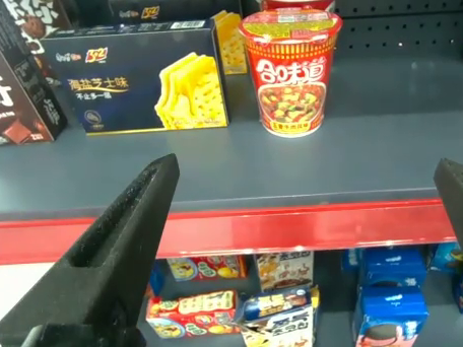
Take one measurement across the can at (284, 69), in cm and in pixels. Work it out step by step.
Actual span: about 7.0 cm
Opposite edges: (250, 63), (328, 78)
Span in pixels = sqrt((328 - 250)^2 + (78 - 63)^2) = 79 px
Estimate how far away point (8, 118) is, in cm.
31.0
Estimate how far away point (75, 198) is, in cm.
27.6
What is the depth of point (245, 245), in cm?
27.7
